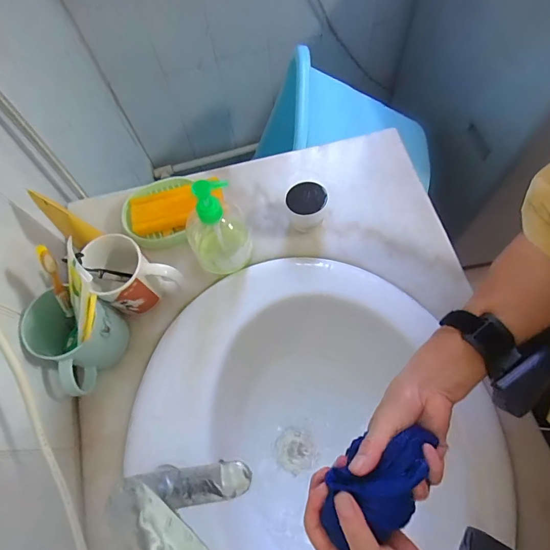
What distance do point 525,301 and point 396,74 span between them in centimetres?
123.4

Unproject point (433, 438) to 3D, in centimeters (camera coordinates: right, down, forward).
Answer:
(14.7, 15.3, 36.4)

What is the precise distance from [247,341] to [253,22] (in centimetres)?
96.6

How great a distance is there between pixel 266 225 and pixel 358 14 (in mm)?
915

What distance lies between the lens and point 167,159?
141.9 centimetres

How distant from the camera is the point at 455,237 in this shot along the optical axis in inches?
46.69

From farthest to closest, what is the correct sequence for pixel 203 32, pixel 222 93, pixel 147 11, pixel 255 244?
pixel 222 93 → pixel 203 32 → pixel 147 11 → pixel 255 244

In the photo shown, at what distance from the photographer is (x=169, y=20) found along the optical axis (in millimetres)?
994

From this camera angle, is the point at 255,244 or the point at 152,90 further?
the point at 152,90

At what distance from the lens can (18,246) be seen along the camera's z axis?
1.611 ft

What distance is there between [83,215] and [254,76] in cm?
88.8

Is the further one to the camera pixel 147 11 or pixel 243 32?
pixel 243 32

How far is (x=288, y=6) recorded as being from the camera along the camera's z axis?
3.559 ft

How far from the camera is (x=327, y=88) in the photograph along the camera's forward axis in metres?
0.97

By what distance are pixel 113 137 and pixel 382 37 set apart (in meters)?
0.88

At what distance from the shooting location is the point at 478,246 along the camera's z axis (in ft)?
4.04

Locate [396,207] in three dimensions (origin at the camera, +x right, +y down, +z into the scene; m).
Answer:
(0.191, -0.105, 0.614)

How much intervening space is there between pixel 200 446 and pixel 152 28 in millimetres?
1003

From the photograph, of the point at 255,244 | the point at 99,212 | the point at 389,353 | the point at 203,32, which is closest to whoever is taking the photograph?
the point at 389,353

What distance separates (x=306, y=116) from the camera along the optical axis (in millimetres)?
1027

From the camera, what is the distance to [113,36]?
0.97m

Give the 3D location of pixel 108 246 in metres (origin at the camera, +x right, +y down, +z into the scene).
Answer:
(-0.215, -0.037, 0.504)

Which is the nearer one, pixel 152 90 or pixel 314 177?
pixel 314 177
